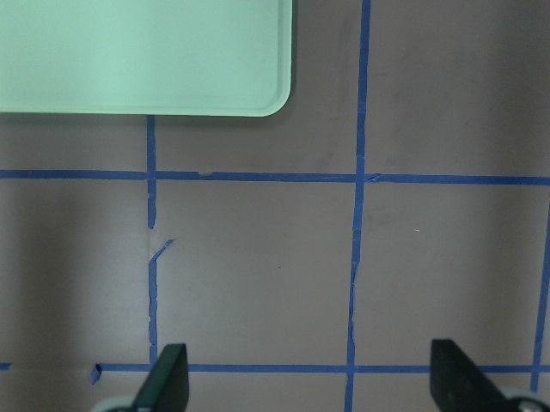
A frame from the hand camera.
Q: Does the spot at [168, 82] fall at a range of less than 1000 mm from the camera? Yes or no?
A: yes
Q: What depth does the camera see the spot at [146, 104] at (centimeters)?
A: around 45.0 cm
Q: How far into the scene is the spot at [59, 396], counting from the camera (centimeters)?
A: around 48.8 cm
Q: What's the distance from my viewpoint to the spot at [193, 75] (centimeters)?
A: around 44.7 cm
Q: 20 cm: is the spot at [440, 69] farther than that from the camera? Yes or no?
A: yes
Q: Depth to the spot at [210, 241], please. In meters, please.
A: around 0.471 m
